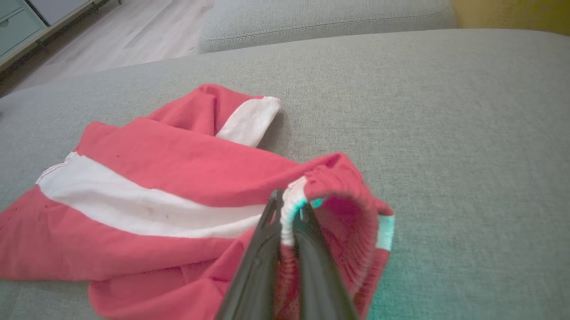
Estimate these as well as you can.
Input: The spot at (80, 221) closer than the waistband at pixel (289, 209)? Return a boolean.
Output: false
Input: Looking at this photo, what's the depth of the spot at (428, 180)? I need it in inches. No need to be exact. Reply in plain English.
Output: In this image, the depth of the spot at (428, 180) is roughly 6 inches.
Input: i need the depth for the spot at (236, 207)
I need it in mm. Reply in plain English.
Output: The camera sees the spot at (236, 207) at a depth of 115 millimeters.
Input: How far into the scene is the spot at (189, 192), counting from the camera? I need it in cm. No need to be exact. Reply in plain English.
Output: From the viewpoint of this photo, the spot at (189, 192) is 12 centimeters away.
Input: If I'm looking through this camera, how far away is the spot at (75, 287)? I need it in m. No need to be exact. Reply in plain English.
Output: The spot at (75, 287) sits 0.14 meters from the camera.
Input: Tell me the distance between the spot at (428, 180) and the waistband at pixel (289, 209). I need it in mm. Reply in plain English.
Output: Taking depth into account, the spot at (428, 180) and the waistband at pixel (289, 209) are 118 millimeters apart.
